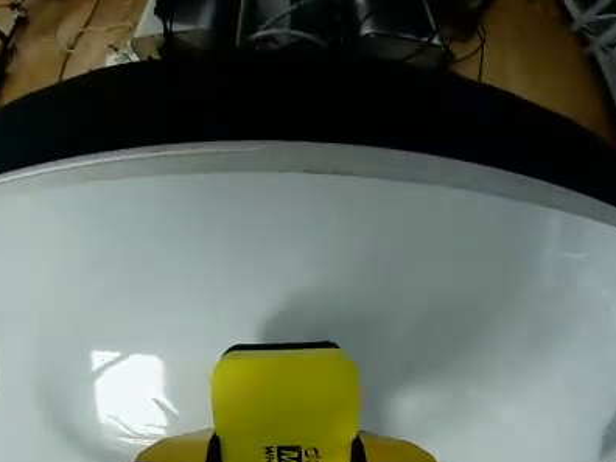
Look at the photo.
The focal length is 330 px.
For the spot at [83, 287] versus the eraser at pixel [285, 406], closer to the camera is the eraser at pixel [285, 406].
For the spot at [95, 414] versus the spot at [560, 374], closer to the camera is the spot at [95, 414].
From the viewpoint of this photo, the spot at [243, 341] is 14.2 centimeters away.
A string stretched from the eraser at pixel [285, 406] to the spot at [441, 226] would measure 11.8 centimeters.
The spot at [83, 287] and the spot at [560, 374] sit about 29.0 centimeters from each other.
